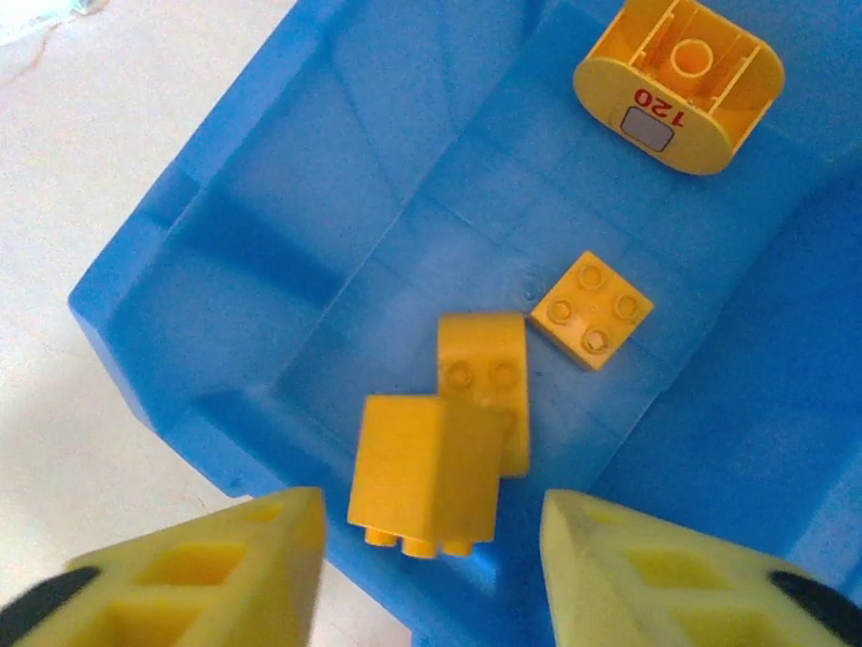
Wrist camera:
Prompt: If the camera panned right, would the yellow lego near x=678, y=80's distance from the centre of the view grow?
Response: no

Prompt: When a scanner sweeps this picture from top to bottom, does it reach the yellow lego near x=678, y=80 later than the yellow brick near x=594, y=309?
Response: no

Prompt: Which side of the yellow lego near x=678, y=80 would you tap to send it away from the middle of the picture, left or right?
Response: left

